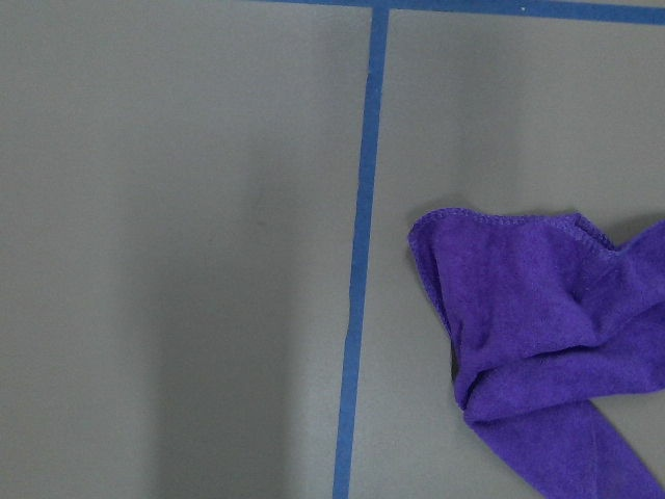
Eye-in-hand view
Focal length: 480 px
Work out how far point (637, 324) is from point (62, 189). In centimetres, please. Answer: It's about 36.0 centimetres.
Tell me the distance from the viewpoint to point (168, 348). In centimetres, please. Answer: The camera is 30.3 centimetres from point (168, 348).
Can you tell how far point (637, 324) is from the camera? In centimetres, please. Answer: The camera is 28.6 centimetres from point (637, 324).
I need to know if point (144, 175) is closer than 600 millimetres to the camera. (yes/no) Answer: Yes.
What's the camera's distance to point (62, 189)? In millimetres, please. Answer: I'd say 300 millimetres.
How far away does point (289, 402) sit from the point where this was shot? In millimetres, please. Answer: Roughly 302 millimetres from the viewpoint.
